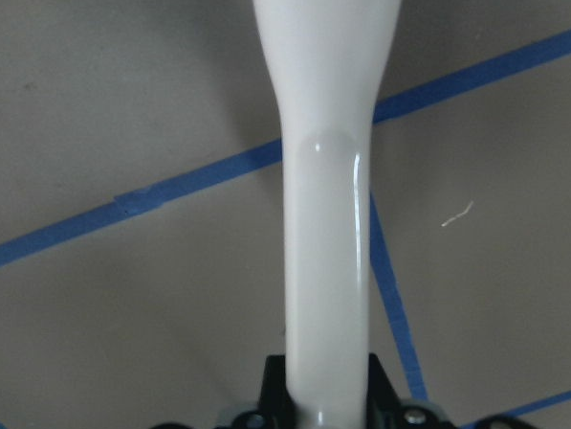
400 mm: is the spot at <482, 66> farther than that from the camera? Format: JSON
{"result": false}

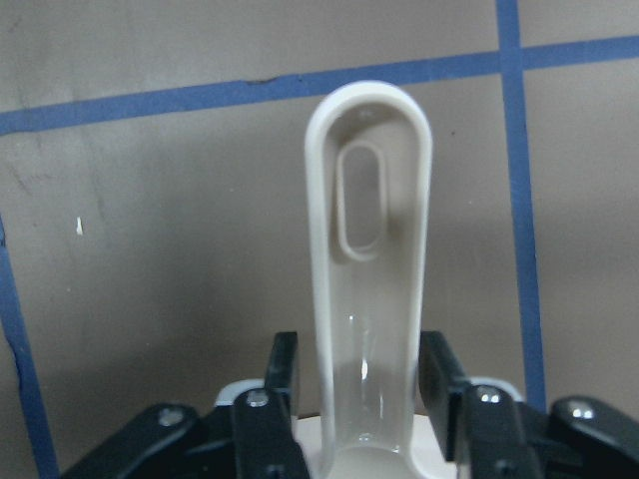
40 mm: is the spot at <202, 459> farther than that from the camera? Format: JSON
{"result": true}

